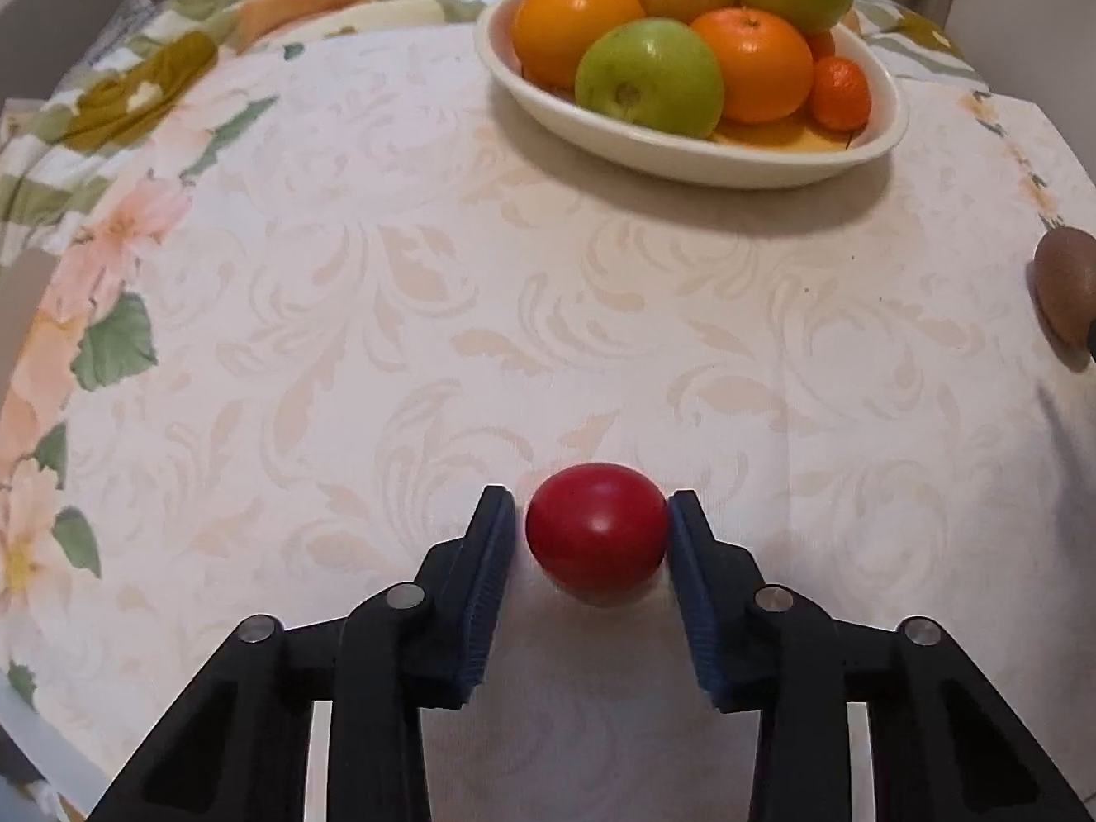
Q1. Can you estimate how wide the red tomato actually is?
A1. 32 mm.

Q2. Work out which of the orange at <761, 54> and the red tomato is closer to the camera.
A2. The red tomato.

